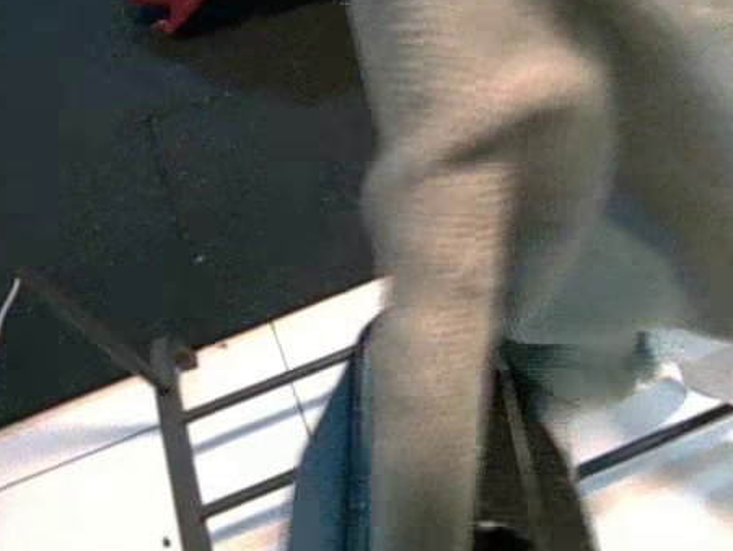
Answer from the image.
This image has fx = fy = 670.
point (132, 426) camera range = 35.3 in
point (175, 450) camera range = 30.9 in
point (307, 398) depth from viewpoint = 33.6 in
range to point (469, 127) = 2.3 in
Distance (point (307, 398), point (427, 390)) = 31.8 in
